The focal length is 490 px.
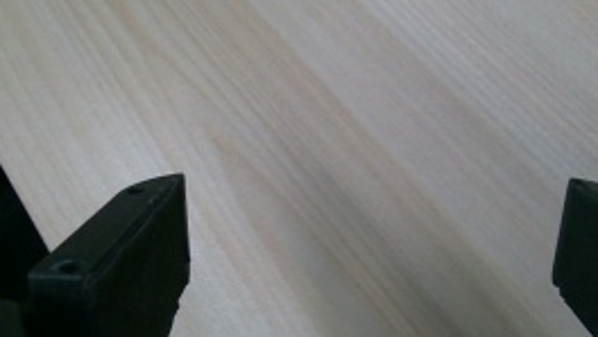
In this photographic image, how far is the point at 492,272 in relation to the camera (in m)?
0.136

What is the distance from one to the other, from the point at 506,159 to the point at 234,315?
0.094 m

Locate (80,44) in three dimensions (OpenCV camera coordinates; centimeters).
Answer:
(-8.2, -4.7, 19.0)

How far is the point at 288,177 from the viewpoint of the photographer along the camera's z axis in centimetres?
15.7

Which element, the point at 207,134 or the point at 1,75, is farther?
the point at 1,75

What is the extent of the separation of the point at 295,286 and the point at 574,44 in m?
0.112

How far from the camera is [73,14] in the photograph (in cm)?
19.4

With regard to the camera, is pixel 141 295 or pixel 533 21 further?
pixel 533 21

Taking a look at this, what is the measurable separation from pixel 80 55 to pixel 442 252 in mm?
148

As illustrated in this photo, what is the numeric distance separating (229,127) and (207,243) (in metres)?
0.039

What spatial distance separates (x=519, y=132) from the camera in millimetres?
143

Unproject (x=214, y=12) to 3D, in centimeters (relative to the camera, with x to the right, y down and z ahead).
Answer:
(-3.0, -5.6, 17.8)

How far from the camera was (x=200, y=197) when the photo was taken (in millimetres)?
163

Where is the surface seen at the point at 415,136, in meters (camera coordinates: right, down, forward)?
(0.036, -0.010, 0.150)

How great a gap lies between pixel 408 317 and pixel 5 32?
0.613 ft

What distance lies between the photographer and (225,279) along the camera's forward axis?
0.505ft

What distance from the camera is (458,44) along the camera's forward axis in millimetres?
153

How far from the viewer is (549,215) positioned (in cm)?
13.6

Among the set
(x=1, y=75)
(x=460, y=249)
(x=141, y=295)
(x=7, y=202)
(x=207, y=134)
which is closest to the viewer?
(x=141, y=295)

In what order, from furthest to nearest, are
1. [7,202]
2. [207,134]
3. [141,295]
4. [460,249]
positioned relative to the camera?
[7,202] > [207,134] > [460,249] > [141,295]

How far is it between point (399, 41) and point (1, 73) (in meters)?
0.153

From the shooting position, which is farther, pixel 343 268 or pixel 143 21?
pixel 143 21

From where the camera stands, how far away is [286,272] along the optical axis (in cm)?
15.0
